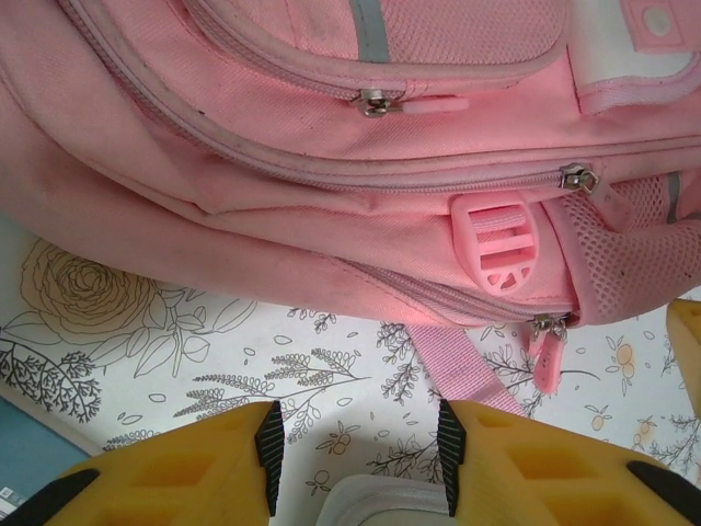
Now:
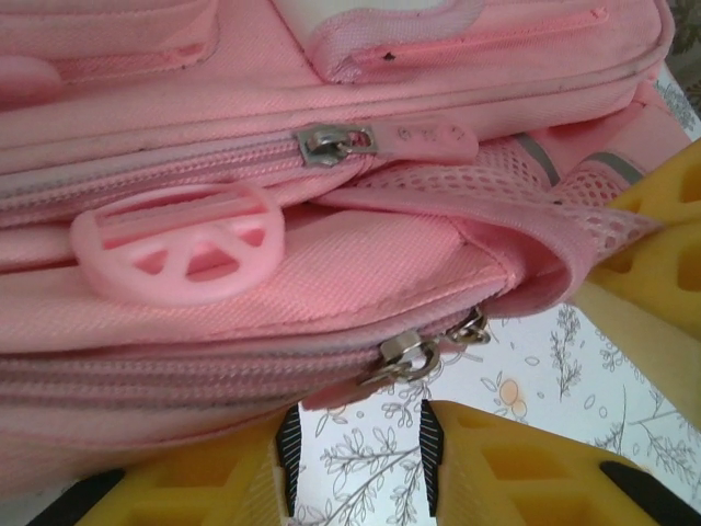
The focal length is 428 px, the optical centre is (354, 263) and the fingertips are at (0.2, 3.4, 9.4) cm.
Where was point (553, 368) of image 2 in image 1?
[664, 347]
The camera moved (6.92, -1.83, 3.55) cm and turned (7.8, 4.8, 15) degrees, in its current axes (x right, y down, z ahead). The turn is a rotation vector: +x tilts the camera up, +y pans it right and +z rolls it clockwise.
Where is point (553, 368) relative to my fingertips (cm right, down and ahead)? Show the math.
Match in image 1: (664, 347)
Lens distortion: small
Corrected for the turn = (664, 347) rotated by (-7.8, -4.8, -15) degrees = (637, 325)
Shift in x = 637 - 553 = 84 px
Pixels from centre = 637 - 354 = 283 px
Depth = (focal length * move right - pixels from centre * move ahead) / shift = (428 * 6.92 - 283 * 3.55) / 84 = (2961.76 - 1004.65) / 84 = 1957.11 / 84 = 23.3 cm
Right of the camera ~ 11.0 cm
Down from the camera ~ 5.8 cm
From the fingertips = (right, down, depth) - fingertips = (11.0, 5.8, 23.3) - (0.2, 3.4, 9.4) = (10.8, 2.4, 13.9) cm
Between the fingers? no
